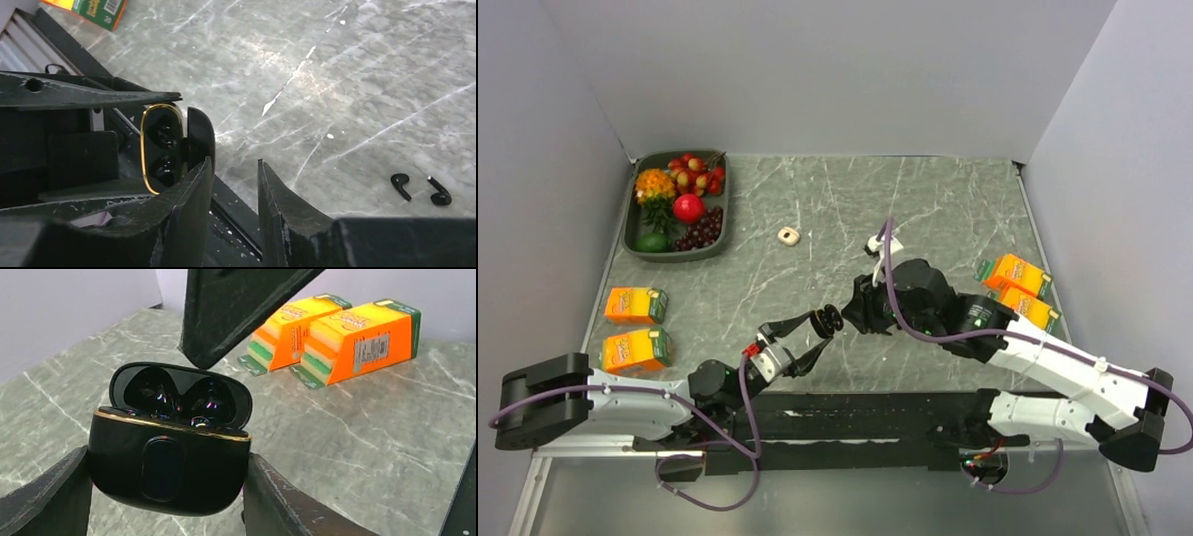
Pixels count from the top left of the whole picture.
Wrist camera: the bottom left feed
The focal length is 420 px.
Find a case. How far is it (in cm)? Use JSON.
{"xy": [168, 457], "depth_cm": 13.1}
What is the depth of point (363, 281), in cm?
67.2
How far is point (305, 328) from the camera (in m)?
0.590
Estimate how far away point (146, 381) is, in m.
0.150
